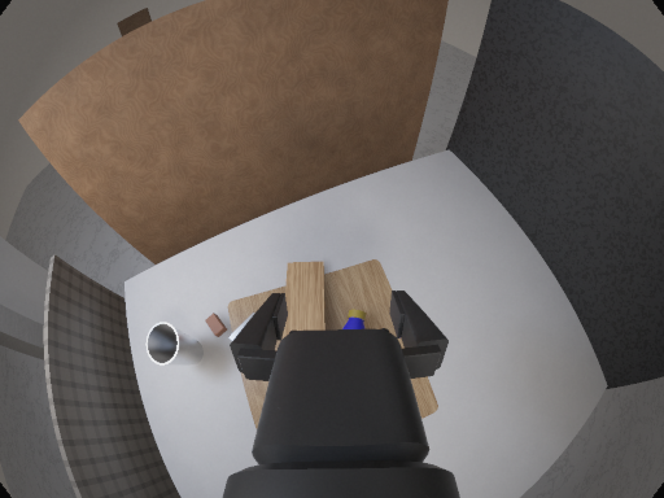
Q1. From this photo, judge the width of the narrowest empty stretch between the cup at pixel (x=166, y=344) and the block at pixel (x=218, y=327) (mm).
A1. 38

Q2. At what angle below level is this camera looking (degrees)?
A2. 61

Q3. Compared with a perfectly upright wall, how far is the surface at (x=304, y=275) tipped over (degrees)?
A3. 81

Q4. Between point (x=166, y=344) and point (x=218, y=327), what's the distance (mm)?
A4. 107

